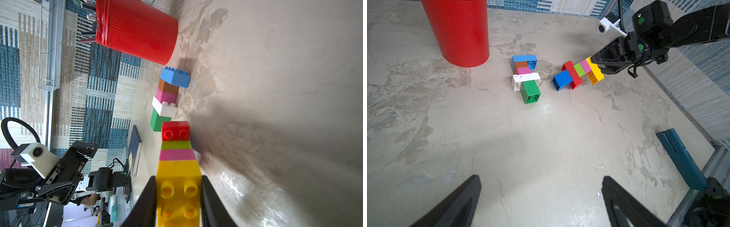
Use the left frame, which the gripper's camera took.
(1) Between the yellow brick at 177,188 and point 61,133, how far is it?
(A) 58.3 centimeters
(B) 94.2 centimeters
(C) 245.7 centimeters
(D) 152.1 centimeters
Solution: B
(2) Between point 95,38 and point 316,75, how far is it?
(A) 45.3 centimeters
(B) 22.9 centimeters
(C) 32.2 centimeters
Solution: C
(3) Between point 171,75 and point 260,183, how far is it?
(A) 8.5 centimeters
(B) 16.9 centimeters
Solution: B
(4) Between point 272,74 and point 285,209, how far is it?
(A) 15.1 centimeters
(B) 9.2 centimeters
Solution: B
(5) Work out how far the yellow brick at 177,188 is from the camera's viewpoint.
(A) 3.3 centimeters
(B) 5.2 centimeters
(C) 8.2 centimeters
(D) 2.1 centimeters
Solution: C
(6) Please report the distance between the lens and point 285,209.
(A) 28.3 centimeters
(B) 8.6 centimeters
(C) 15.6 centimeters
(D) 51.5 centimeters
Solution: B
